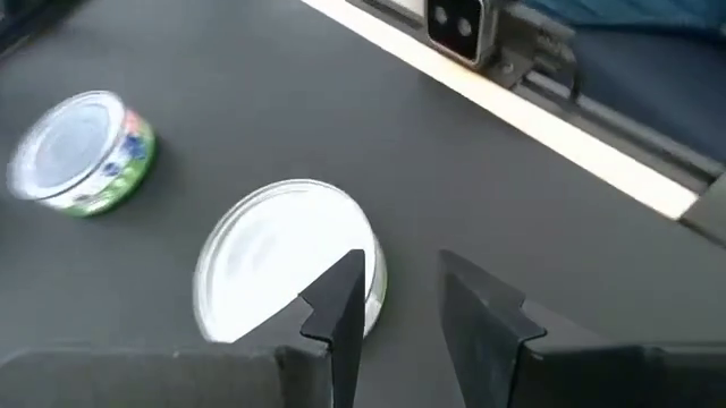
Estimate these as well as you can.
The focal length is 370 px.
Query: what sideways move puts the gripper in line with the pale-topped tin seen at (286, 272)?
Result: Left 0.045 m
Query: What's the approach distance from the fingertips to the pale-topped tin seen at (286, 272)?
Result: 0.045 m
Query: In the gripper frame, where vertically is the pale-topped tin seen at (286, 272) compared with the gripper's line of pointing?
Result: Down 0.026 m
